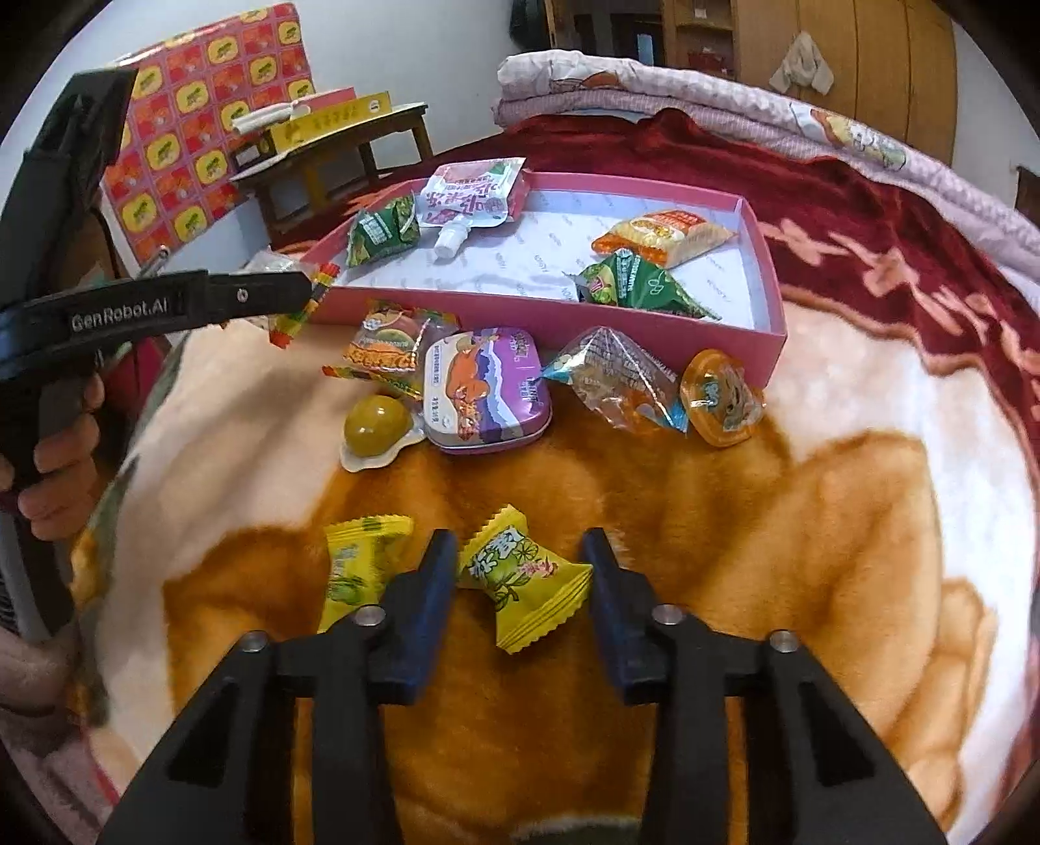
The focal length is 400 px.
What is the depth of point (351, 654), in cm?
6.3
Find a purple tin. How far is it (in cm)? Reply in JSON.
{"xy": [480, 390], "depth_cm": 14.8}
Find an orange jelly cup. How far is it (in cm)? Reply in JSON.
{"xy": [722, 397], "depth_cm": 13.5}
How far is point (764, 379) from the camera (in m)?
0.149
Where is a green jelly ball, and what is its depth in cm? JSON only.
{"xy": [376, 423], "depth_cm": 15.0}
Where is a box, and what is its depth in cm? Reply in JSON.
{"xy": [553, 320], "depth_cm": 16.0}
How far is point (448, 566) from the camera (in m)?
0.102
